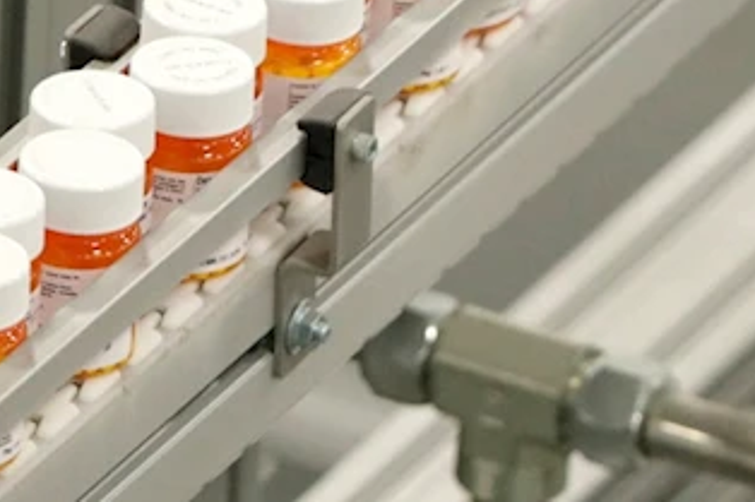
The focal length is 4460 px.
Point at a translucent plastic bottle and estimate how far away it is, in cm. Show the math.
Position in the image: (85, 219)
Opposite edges: (80, 130), (94, 375)
Size in the image = √((94 − 80)² + (375 − 130)²) = 245 px
Real size ≈ 7.4 cm
Distance from the camera = focal length × real size / size in the image = 4460 × 7.4 / 245 = 134.7 cm
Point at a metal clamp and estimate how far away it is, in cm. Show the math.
Position in the image: (349, 219)
Opposite edges: (287, 373), (357, 90)
Size in the image = √((357 − 287)² + (373 − 90)²) = 292 px
Real size ≈ 9.2 cm
Distance from the camera = focal length × real size / size in the image = 4460 × 9.2 / 292 = 140.5 cm
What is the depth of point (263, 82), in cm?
143.0
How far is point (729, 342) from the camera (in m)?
2.00
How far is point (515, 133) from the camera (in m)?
1.52
